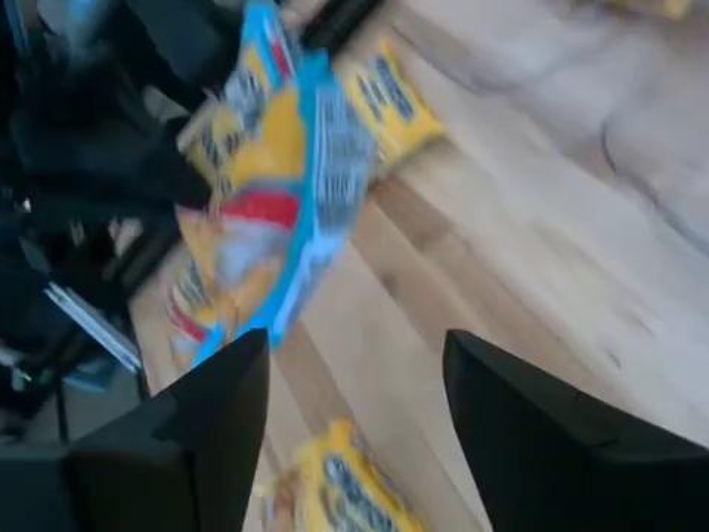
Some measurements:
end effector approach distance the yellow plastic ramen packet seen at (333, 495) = 16.8 centimetres
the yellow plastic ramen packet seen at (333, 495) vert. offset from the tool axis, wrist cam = down 21.9 centimetres
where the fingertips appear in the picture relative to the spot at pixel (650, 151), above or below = below
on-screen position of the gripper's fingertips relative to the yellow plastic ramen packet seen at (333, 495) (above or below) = above
